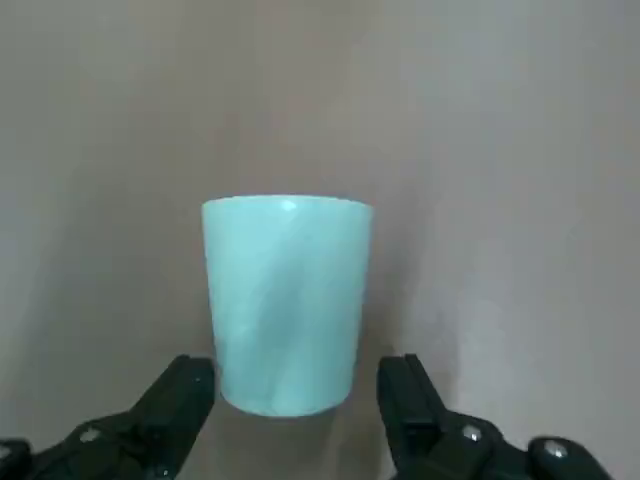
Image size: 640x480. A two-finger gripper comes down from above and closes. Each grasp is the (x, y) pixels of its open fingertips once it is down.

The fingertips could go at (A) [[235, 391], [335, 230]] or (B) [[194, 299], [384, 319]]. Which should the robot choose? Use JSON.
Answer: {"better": "B", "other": "too_narrow"}

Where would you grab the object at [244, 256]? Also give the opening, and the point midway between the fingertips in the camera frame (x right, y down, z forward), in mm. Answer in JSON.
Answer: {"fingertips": [[192, 308], [390, 307]], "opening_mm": 85, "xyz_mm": [-15, 27, 164]}

